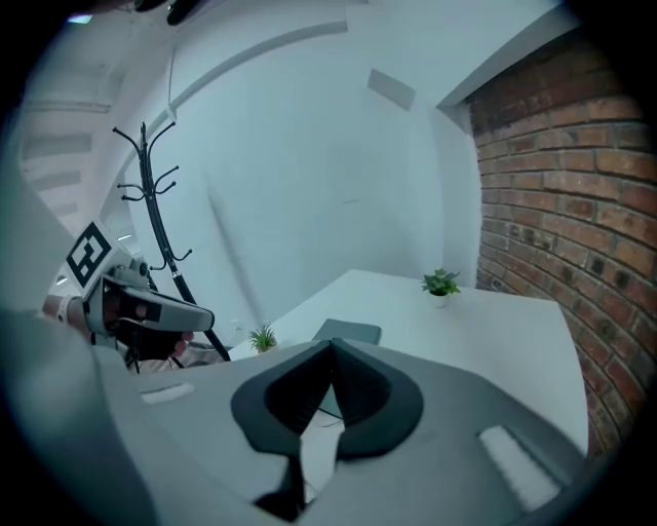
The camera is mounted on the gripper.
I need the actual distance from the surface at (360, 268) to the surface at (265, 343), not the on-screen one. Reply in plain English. distance from the surface at (360, 268) to the surface at (265, 343) is roughly 60.9 cm
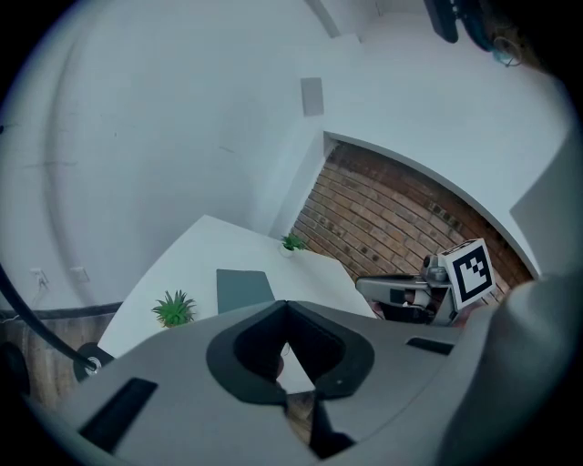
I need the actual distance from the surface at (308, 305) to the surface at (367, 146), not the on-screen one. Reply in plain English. distance from the surface at (308, 305) to the surface at (367, 146) is roughly 86.2 cm
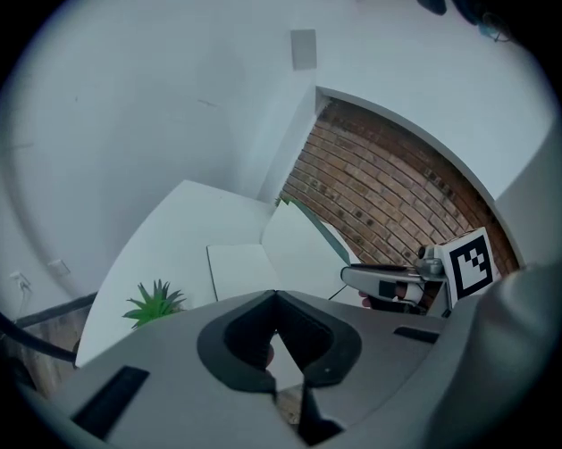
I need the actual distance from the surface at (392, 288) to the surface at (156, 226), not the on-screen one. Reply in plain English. distance from the surface at (392, 288) to the surface at (156, 226) is roughly 43.7 cm
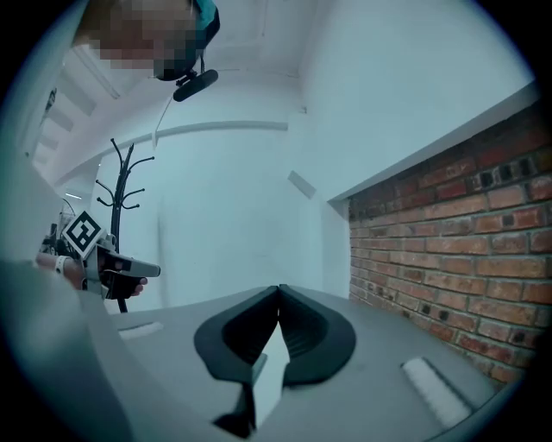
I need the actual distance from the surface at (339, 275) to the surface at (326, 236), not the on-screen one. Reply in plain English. distance from the surface at (339, 275) to the surface at (326, 236) is roughly 27.9 cm
